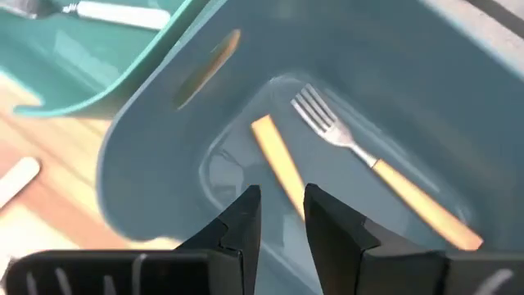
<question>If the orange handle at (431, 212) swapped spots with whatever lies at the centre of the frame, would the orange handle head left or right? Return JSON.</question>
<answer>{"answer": "left"}</answer>
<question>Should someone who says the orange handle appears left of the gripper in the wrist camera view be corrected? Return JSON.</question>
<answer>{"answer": "yes"}</answer>
